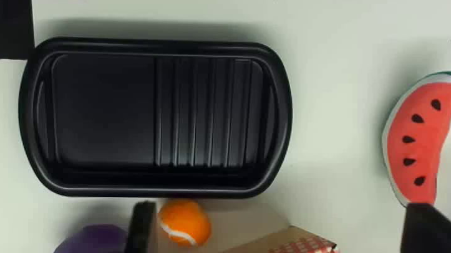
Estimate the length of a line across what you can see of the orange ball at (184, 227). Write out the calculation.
Actual span: about 4.5 cm
Opposite edges: (184, 200), (184, 245)
Span in pixels = 245 - 200 = 45 px
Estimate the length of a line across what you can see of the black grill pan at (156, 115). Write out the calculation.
Actual span: about 25.9 cm
Opposite edges: (18, 115), (292, 123)
Span in pixels = sqrt((292 - 18)^2 + (123 - 115)^2) = 274 px
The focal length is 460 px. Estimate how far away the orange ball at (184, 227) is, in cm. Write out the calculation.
Depth = focal length * actual span / span in pixels = 460 * 4.5 / 45 = 46.0 cm
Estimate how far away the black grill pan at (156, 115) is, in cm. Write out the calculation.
Depth = focal length * actual span / span in pixels = 460 * 25.9 / 274 = 43.5 cm
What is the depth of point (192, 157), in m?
0.468
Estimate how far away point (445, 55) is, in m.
0.449
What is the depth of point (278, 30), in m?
0.437
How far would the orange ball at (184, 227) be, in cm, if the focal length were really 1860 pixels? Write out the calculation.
Depth = focal length * actual span / span in pixels = 1860 * 4.5 / 45 = 186.0 cm
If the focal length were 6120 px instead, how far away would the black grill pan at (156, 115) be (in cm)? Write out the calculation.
Depth = focal length * actual span / span in pixels = 6120 * 25.9 / 274 = 578.5 cm
